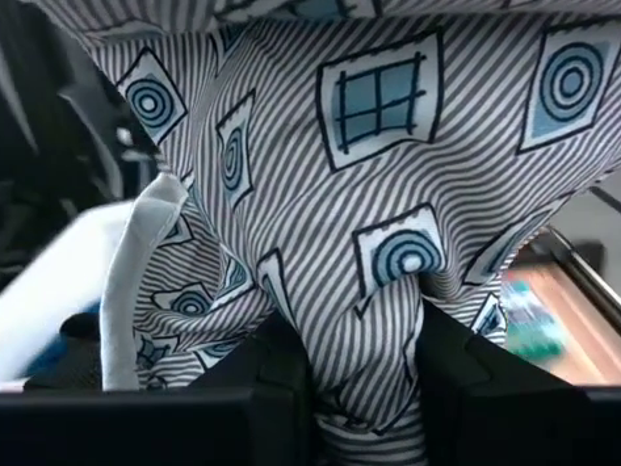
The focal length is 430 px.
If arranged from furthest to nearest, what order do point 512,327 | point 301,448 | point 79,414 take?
point 512,327, point 301,448, point 79,414

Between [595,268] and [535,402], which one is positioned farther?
[595,268]

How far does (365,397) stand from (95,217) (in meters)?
0.669

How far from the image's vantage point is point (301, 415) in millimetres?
67

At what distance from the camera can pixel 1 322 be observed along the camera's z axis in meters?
0.452

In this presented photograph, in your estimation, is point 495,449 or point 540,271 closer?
point 495,449

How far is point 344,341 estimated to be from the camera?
69 millimetres

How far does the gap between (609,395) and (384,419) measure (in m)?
0.044

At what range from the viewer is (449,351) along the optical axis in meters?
0.068

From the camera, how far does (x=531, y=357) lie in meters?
0.514

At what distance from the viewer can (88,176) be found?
663 mm

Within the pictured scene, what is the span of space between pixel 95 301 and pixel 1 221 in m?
0.417

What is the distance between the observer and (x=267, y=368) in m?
0.064

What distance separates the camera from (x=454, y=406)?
2.43 inches

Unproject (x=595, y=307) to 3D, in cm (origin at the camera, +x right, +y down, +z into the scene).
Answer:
(39.9, 10.5, 58.9)

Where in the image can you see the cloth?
(359, 155)

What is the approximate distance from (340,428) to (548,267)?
0.720 meters

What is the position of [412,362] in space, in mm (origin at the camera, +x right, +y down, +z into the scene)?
(18, 23, 75)
